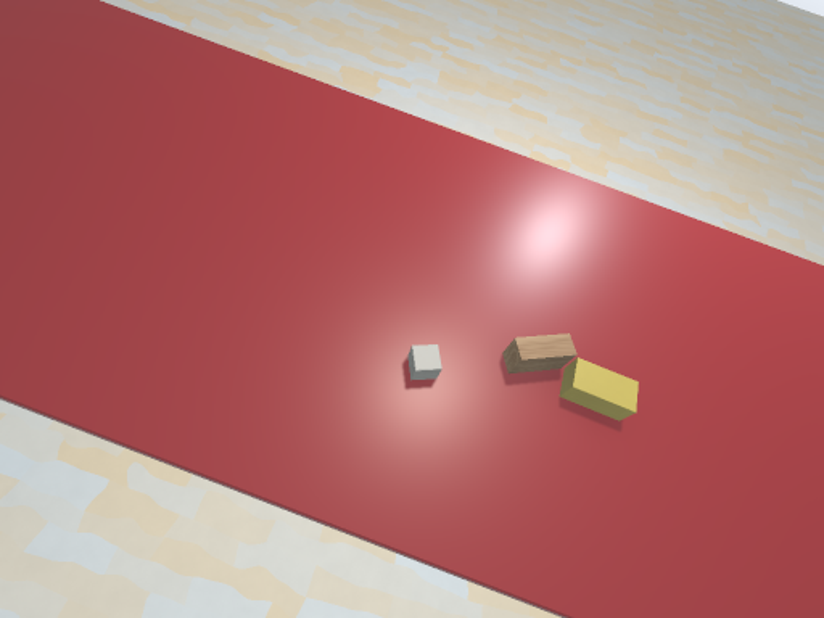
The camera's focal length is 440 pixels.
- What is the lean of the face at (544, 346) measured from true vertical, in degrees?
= 90
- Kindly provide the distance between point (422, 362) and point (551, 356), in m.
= 0.151
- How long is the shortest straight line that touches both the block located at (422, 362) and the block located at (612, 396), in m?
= 0.153
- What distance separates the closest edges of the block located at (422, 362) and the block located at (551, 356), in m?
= 0.090
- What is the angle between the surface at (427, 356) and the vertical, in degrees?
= 90
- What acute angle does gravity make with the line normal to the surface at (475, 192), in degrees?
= 0
